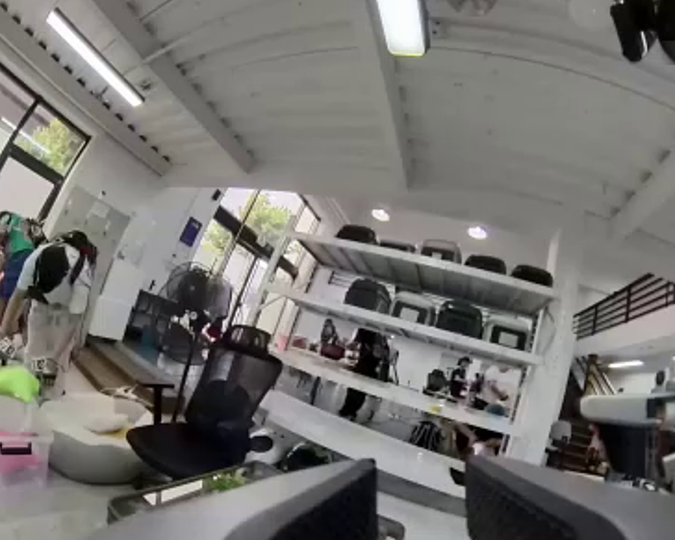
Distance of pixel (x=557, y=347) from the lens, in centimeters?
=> About 123.4 cm.
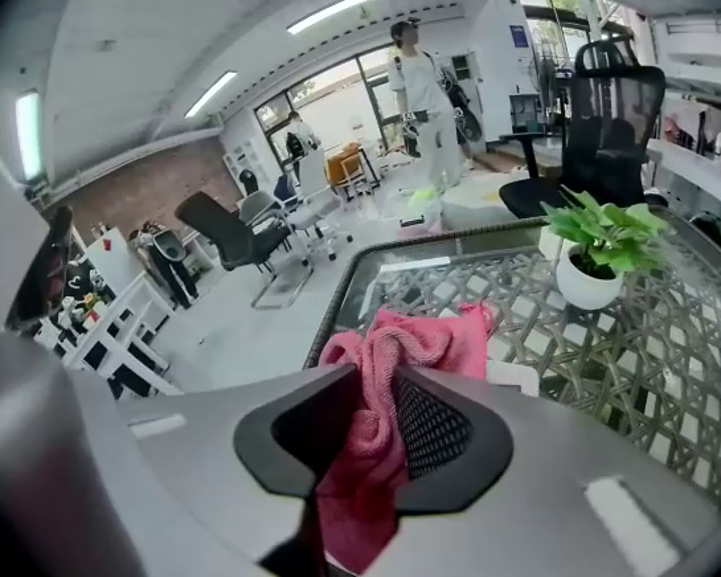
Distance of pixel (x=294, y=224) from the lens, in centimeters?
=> About 151.5 cm.
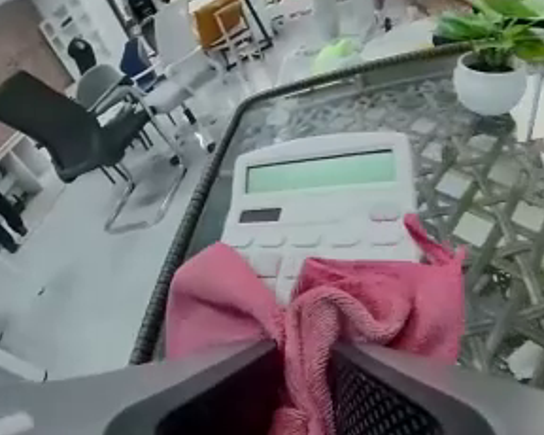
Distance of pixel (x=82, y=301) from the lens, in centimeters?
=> About 136.5 cm.
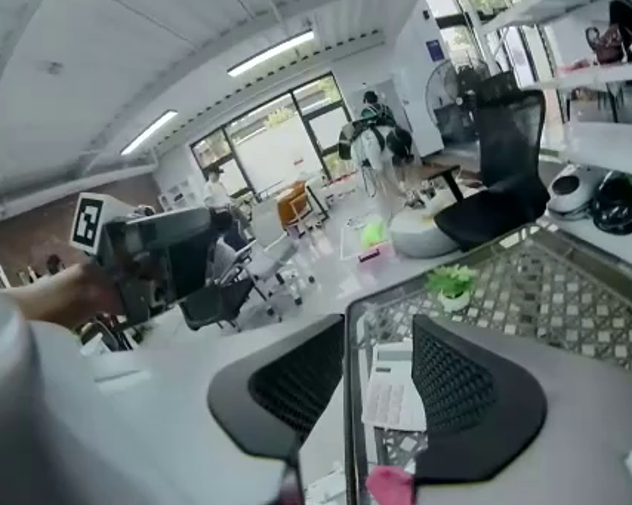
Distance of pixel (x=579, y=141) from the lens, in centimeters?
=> About 54.6 cm.
